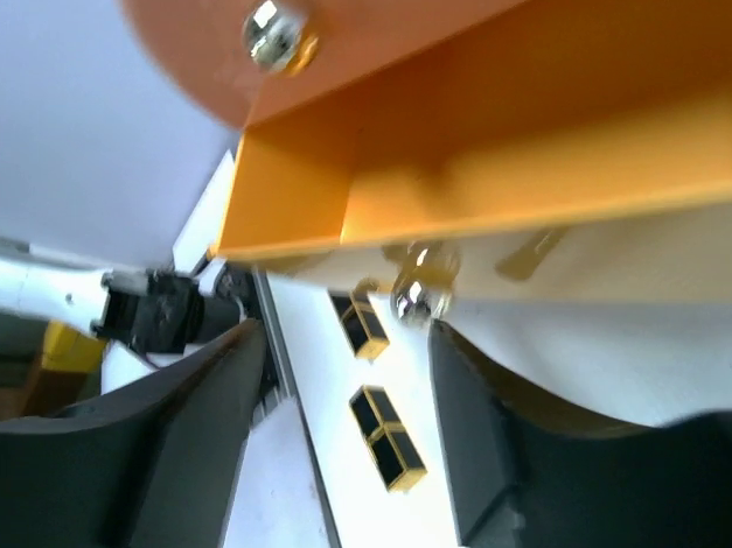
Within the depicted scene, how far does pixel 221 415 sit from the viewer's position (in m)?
0.105

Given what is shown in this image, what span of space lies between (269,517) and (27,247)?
594 millimetres

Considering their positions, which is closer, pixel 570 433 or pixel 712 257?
pixel 570 433

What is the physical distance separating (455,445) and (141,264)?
82.2 centimetres

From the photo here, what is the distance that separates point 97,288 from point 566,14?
0.442 meters

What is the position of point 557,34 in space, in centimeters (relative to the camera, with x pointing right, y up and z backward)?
(7.9, 9.9, -18.8)

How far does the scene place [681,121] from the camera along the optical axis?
0.144 metres

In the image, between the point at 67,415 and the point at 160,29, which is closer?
the point at 67,415

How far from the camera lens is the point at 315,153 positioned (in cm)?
26.1

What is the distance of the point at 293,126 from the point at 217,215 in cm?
46.6

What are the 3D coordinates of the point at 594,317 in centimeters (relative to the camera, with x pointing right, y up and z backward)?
(12.6, -2.4, -25.0)

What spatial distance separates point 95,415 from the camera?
0.234 feet

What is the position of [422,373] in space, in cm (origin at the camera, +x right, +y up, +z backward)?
(4.1, -7.3, -33.3)

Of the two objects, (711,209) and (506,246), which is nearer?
(711,209)

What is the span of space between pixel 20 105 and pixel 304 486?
1.899 ft

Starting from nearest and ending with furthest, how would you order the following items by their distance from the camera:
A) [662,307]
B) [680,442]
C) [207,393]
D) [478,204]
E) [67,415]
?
[680,442], [67,415], [207,393], [478,204], [662,307]

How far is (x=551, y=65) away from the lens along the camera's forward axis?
0.610 feet

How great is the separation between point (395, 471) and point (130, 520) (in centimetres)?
26.2

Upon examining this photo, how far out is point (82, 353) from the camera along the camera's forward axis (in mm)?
4186

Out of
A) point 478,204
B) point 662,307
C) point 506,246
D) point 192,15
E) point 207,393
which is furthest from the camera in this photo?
point 662,307

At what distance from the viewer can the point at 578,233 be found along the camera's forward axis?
0.099 m

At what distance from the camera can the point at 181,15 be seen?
0.484 feet

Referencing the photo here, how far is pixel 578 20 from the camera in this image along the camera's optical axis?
0.596 ft
